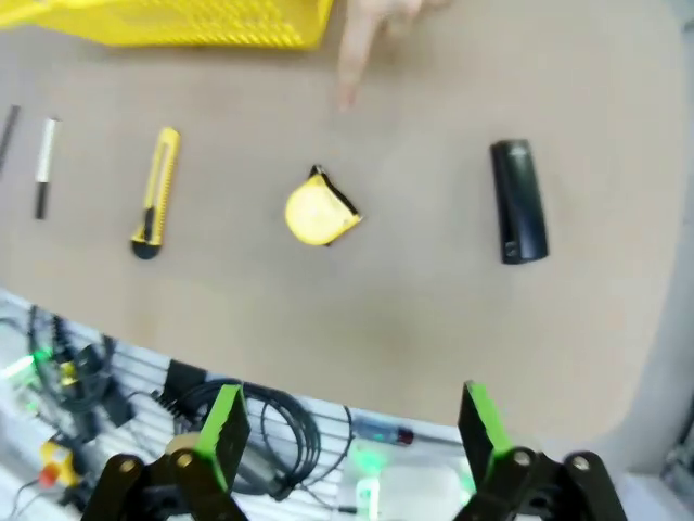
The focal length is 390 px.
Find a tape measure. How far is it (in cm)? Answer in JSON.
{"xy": [320, 212], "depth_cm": 35.7}
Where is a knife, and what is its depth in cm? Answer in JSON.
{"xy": [156, 191], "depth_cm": 38.4}
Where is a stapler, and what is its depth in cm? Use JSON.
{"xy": [517, 200], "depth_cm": 31.7}
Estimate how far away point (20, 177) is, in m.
0.41
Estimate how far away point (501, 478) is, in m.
0.08
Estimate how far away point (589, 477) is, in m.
0.08
